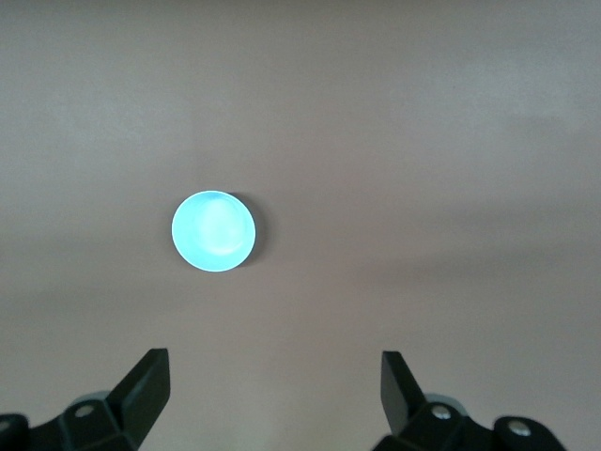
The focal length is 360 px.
fingertip distance (the blue bowl located at (213, 232)): 42 centimeters.
